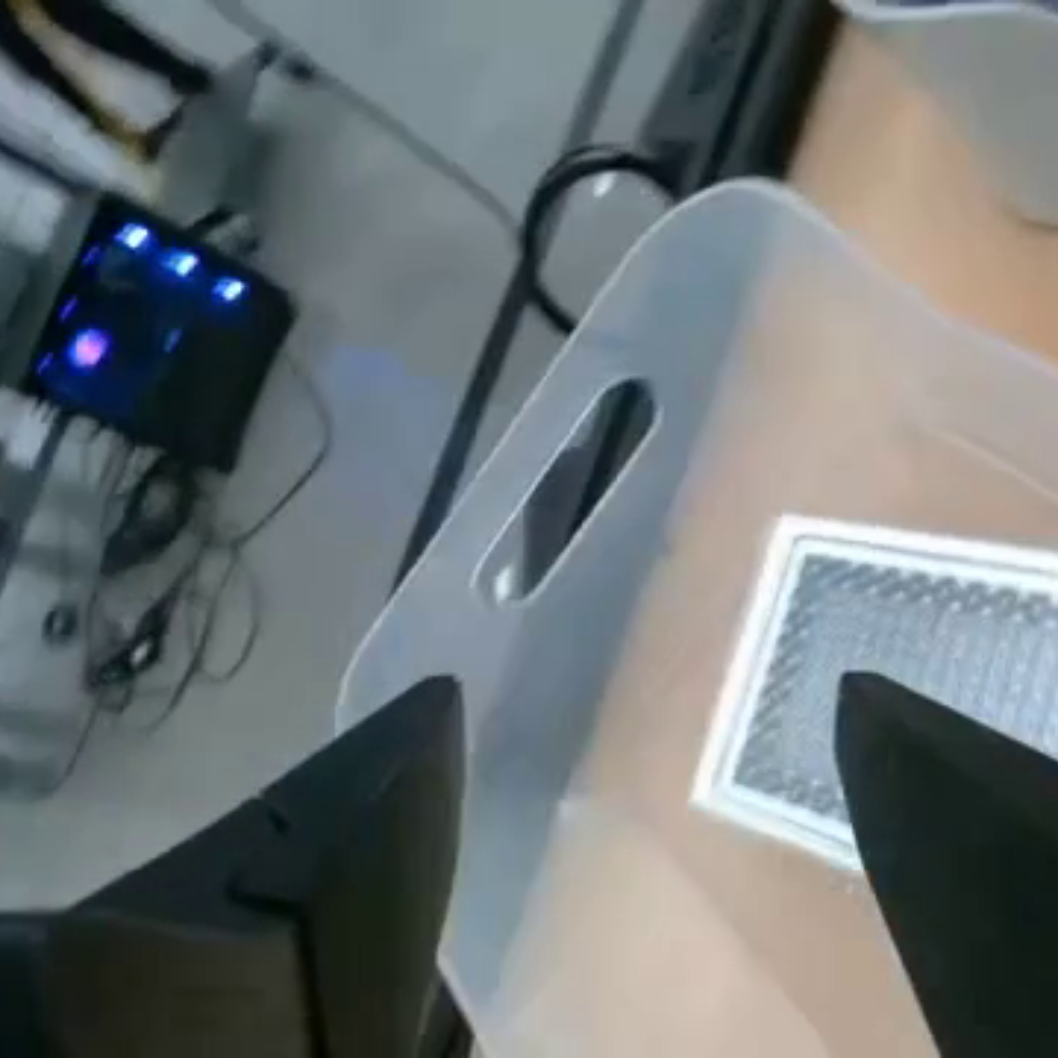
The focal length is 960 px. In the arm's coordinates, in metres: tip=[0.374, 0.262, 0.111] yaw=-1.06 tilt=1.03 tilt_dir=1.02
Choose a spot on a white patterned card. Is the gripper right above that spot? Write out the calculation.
White patterned card: pixel (988, 692)
Going straight down, the gripper lands at: (962, 844)
Offset right in the image ≈ 0.013 m
Offset up in the image ≈ 0.026 m
Image right, in the arm's axes = (cos(yaw), sin(yaw)) = (cos(-1.06), sin(-1.06)) = (0.489, -0.872)
Image up, in the arm's axes = (-sin(yaw), cos(yaw)) = (0.872, 0.489)
Move = offset right × image right + offset up × image up = 0.013 × (0.489, -0.872) + 0.026 × (0.872, 0.489) = (0.029, 0.001) m
Target = tip + move = (0.374, 0.262) + (0.029, 0.001) = (0.403, 0.263) m
Length of the move = √(0.029² + 0.001²) = 0.029 m
Lined up (within 0.02 m)? 0.029 ≥ 0.02, so no
